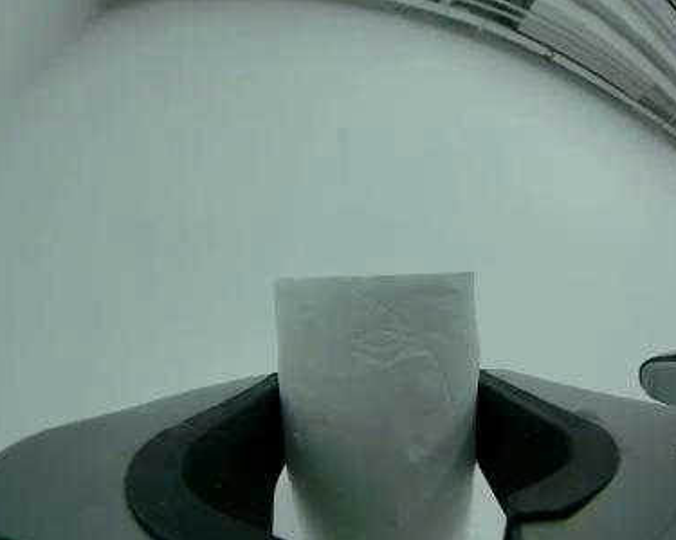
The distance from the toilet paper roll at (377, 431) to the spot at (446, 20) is 140.0cm.
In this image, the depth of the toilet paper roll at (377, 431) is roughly 9.3cm.
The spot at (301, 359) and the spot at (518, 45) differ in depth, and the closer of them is the spot at (301, 359).
